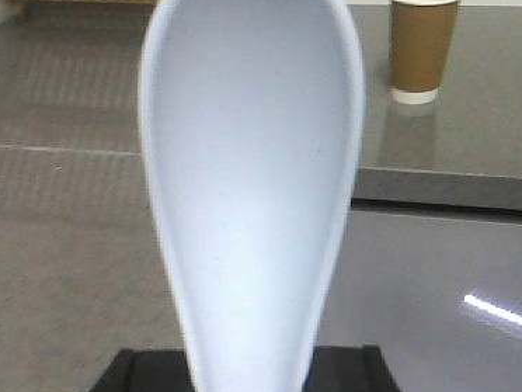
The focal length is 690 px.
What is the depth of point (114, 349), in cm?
56.0
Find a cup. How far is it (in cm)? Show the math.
Position in the image: (424, 6)
Edges: (390, 42), (449, 42)
Span in the image = 449 - 390 = 59 px
Physical span ≈ 7.0 cm
Depth = focal length · physical span / span in the image = 690 · 7.0 / 59 = 81.9 cm
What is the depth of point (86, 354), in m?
0.56
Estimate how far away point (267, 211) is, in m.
0.12
